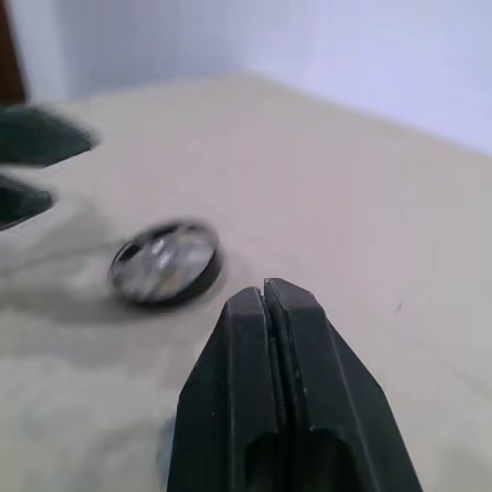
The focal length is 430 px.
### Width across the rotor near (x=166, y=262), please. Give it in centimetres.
The rotor near (x=166, y=262): about 7.7 cm.

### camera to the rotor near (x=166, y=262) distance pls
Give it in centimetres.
I'd estimate 29.4 cm.

